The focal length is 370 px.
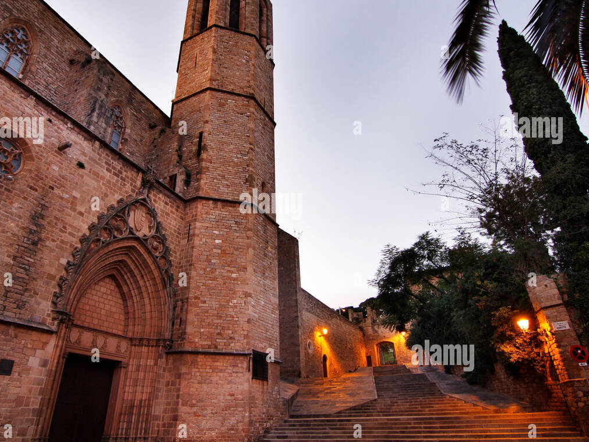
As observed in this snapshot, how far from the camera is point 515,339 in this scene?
9298 millimetres

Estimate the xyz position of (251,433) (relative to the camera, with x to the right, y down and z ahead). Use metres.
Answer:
(-1.07, 5.23, 8.89)

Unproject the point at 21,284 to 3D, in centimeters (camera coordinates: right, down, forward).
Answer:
(-503, 116, 643)

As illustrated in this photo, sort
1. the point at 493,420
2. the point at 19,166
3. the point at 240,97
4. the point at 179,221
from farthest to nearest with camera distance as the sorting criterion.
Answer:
the point at 240,97 → the point at 179,221 → the point at 493,420 → the point at 19,166

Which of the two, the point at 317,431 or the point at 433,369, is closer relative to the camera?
the point at 317,431

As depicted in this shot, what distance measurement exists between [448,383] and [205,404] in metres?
9.29

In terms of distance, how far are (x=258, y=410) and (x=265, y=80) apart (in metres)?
12.1

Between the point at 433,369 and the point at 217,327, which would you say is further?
the point at 433,369

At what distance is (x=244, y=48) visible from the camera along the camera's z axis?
14.8m

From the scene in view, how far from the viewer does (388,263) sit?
2188 centimetres

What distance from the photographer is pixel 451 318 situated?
14690 millimetres

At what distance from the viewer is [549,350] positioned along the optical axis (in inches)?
337

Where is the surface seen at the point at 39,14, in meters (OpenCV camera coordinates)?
(-7.87, -6.33, 11.06)

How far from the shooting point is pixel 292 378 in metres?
15.9

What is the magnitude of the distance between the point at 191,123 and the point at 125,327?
24.0ft

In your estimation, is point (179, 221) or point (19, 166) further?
point (179, 221)

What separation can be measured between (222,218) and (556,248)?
9568 millimetres

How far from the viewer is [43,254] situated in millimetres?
6972

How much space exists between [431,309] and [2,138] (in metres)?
16.0

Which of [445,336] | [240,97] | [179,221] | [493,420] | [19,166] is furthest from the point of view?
[445,336]

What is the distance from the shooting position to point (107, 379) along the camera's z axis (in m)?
8.35

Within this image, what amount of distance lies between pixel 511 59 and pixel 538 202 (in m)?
7.10

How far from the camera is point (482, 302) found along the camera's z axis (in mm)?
10057
